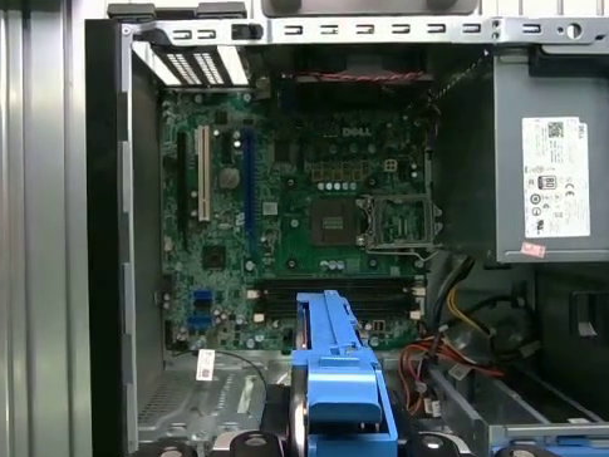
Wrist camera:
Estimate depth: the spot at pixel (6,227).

473 millimeters

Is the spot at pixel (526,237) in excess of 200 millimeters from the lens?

yes

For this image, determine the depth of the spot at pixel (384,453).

117 millimeters

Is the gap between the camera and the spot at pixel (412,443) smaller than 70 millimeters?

no

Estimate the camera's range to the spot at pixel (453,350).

426 millimeters

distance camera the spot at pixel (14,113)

469 millimeters

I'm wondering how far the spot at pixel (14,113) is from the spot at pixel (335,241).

333 millimeters

